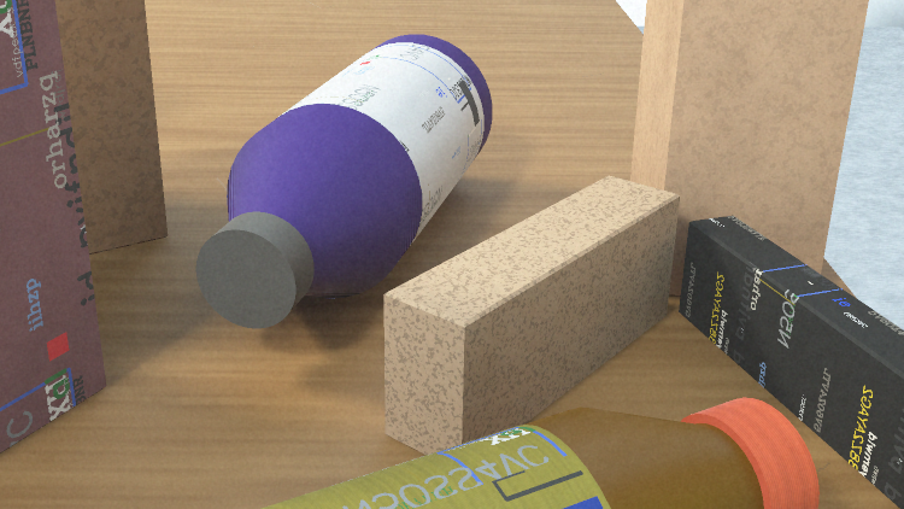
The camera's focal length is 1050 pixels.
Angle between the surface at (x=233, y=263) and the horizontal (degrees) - 90°
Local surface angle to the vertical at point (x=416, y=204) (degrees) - 4°
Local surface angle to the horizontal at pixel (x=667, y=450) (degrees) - 29°
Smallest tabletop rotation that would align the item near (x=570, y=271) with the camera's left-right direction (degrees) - 51°
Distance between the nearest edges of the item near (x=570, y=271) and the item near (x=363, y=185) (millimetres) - 35 millimetres
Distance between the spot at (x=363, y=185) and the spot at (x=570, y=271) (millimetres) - 71 millimetres
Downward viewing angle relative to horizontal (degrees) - 25°
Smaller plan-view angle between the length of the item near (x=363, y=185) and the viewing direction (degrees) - 15°
